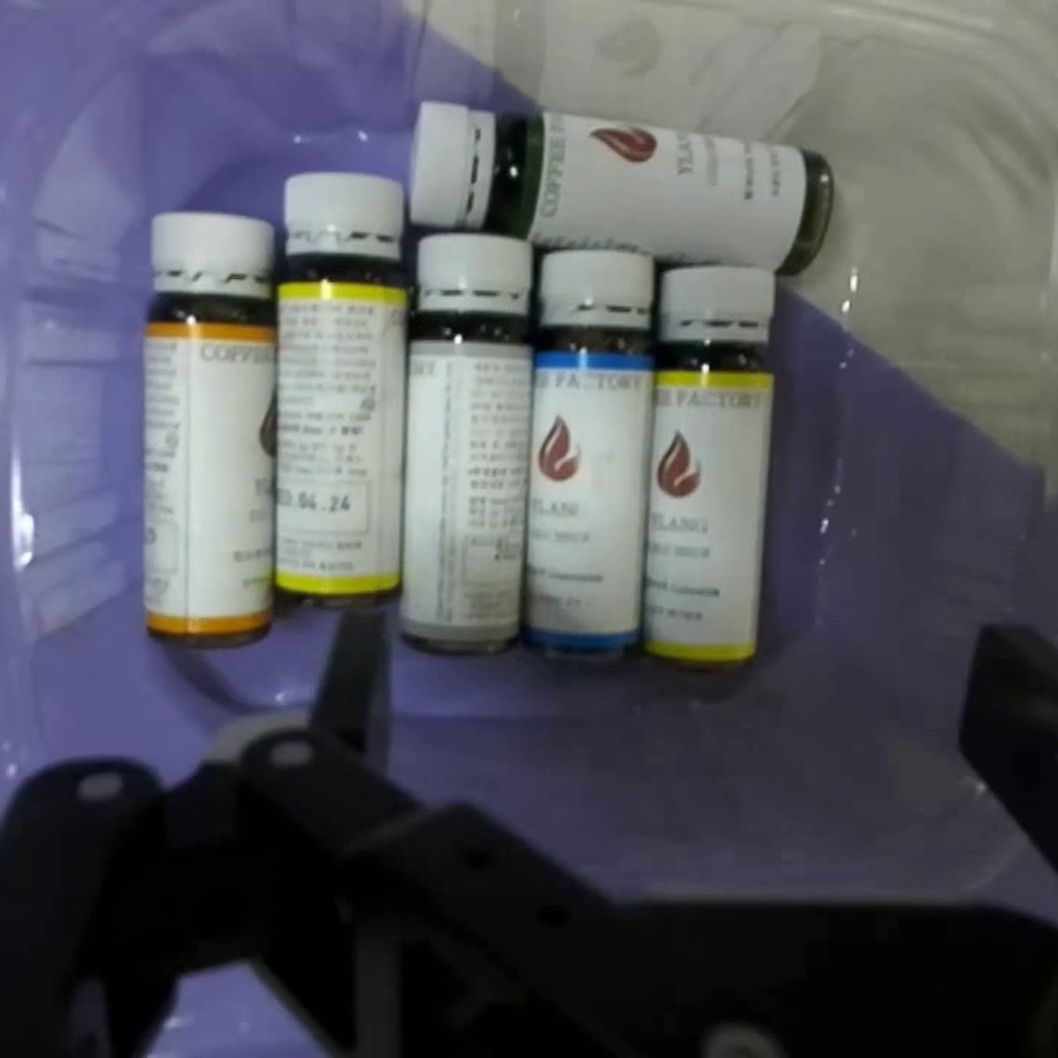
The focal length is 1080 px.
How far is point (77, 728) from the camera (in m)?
0.22
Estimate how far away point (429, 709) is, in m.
0.23
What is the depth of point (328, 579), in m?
0.20
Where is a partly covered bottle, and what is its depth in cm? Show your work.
Pixel: (557, 181)
Endpoints: (412, 161), (828, 217)
Size in pixels = sqrt((828 - 412)^2 + (217 - 161)^2) = 420 px
Actual size: about 7.9 cm
Depth = focal length * actual size / size in pixels = 1080 * 7.9 / 420 = 20.3 cm
